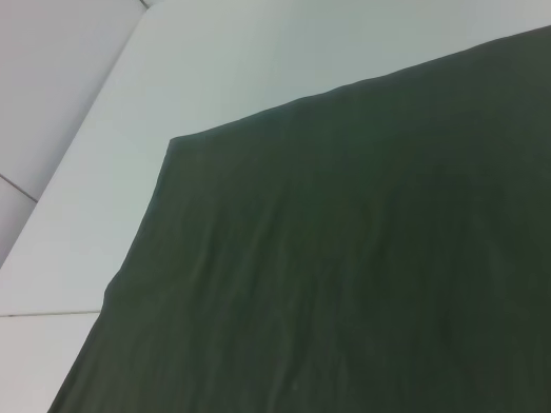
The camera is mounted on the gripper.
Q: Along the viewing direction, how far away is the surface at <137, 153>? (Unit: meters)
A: about 0.793 m
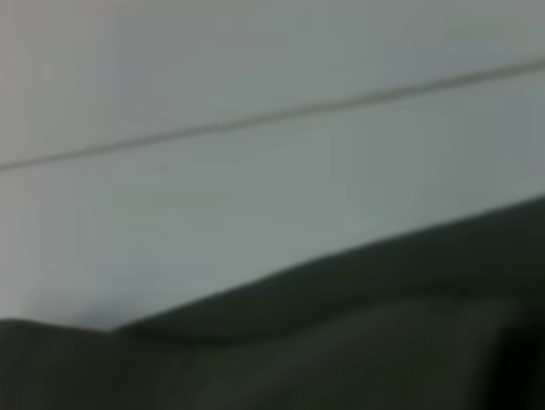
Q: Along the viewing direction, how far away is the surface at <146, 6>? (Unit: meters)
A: about 0.493 m
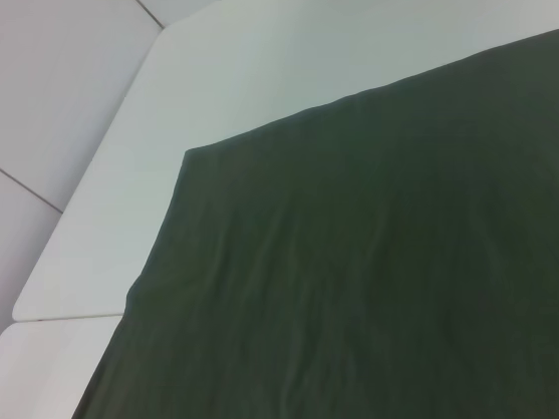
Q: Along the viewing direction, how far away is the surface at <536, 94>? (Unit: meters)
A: about 0.476 m
